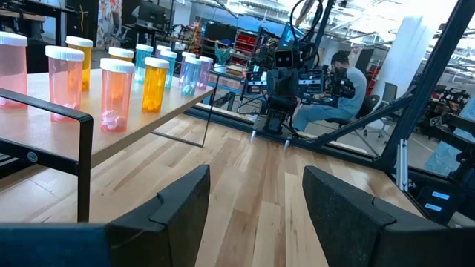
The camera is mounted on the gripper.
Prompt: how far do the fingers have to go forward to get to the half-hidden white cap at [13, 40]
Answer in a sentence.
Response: The along-axis distance from the fingertips to the half-hidden white cap at [13, 40] works out to 11.4 centimetres.

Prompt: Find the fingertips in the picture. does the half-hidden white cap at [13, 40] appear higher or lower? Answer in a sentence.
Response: In the picture, the half-hidden white cap at [13, 40] appears higher than the fingertips.

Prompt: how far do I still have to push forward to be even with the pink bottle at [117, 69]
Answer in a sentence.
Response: The along-axis distance from the fingertips to the pink bottle at [117, 69] works out to 10.6 centimetres.

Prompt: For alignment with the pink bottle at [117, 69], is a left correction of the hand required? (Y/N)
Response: Y.

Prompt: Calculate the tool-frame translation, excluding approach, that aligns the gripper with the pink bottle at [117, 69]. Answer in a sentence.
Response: To line the gripper up with the pink bottle at [117, 69] in its own frame, it should move 11.0 centimetres to the left and 3.9 centimetres up.

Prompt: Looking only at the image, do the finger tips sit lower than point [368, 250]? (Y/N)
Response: N.

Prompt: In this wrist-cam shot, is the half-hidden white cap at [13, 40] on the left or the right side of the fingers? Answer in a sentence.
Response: Measured against the claw, the half-hidden white cap at [13, 40] lies left.

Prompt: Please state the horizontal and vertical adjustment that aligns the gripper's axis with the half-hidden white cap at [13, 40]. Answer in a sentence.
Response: To line the gripper up with the half-hidden white cap at [13, 40] in its own frame, it should move 19.7 centimetres to the left and 6.2 centimetres up.

